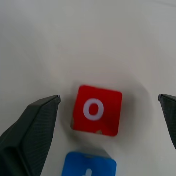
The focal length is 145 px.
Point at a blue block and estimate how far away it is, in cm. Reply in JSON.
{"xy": [89, 165], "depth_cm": 9.1}
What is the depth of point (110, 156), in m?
0.10
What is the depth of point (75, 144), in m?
0.10
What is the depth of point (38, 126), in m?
0.07
